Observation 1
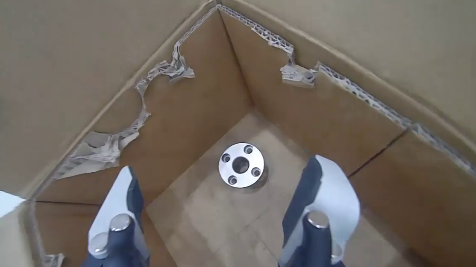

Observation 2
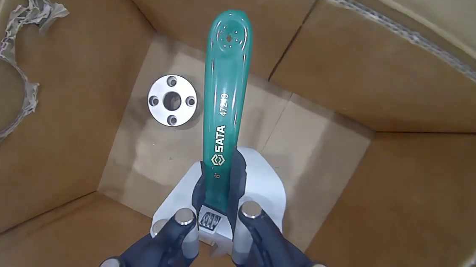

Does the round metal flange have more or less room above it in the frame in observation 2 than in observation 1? less
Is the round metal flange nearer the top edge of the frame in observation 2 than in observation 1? yes
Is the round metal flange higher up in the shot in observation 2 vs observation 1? yes
